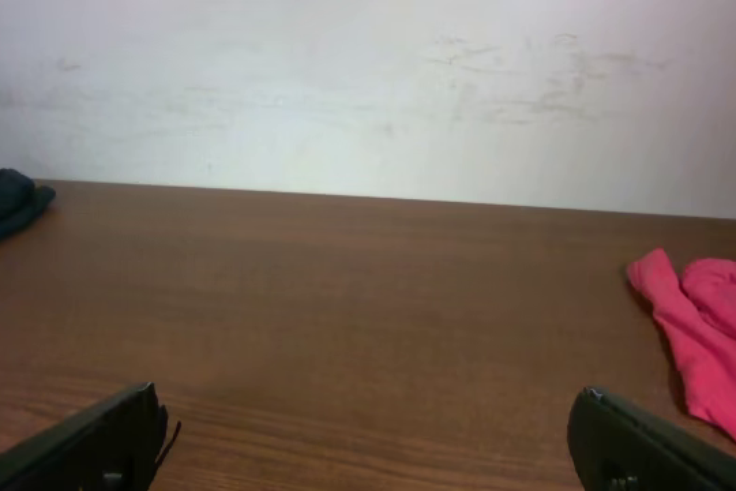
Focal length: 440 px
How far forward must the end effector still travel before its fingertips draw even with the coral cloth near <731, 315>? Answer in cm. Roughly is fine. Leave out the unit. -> 24
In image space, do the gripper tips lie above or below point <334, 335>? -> below
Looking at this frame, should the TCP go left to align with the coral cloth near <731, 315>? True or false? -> false
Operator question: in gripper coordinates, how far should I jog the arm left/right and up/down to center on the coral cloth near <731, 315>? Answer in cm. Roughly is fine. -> right 30, down 13
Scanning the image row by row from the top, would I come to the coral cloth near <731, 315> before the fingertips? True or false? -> true
